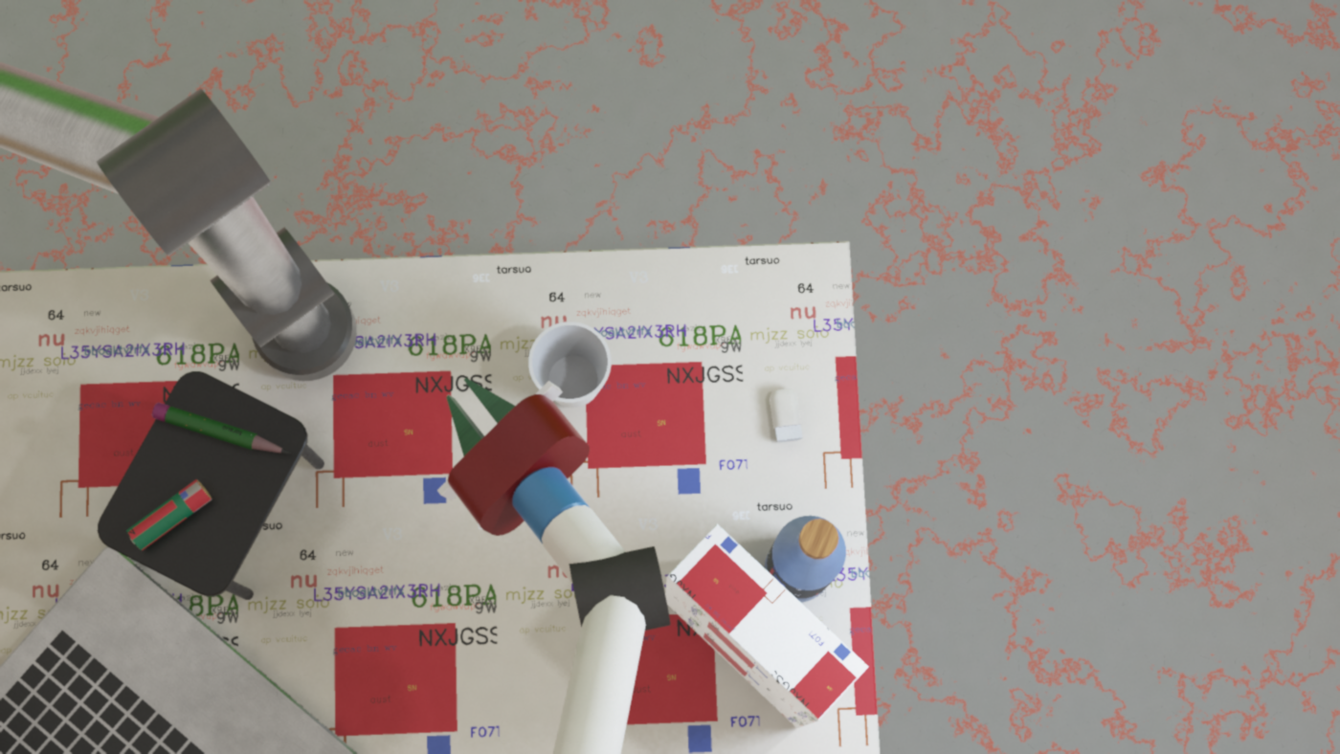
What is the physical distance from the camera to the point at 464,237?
255.4cm

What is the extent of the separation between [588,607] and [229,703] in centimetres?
49.7

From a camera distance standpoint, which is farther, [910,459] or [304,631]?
[910,459]

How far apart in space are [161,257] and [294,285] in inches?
40.68

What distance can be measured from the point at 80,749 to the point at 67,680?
6.1cm

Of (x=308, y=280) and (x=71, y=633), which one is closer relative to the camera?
(x=308, y=280)

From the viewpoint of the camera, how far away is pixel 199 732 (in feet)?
5.664

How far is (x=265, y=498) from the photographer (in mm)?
1645

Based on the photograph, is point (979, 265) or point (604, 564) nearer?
point (604, 564)

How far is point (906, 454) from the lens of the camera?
98.55 inches

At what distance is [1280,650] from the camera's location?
8.067ft

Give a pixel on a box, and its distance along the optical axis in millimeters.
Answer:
(761, 629), 1537 millimeters

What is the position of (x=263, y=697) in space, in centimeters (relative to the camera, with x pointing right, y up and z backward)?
(-35.5, -28.0, -173.3)

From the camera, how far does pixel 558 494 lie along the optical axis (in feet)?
4.722

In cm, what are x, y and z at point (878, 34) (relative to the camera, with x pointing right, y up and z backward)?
(27.5, 45.2, -261.5)

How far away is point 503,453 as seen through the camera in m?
1.463

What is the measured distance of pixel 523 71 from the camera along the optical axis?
260.0cm

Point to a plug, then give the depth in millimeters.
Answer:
[786, 415], 1782 millimeters

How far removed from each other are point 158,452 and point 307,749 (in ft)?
0.963
